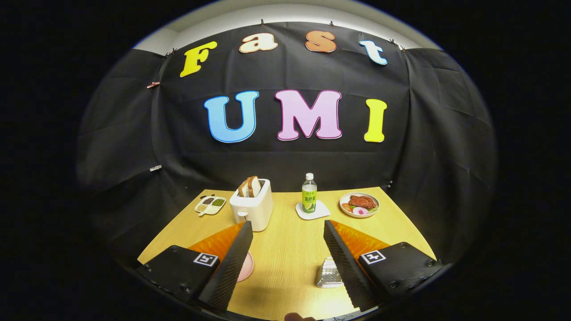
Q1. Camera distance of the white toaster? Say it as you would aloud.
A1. Forty-eight centimetres.

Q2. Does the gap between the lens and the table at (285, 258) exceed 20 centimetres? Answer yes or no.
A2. Yes.

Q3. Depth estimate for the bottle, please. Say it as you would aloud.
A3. Fifty-eight centimetres.

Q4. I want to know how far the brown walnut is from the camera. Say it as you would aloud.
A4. Not in this picture.

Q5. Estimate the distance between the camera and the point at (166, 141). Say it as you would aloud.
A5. Seventy-seven centimetres.

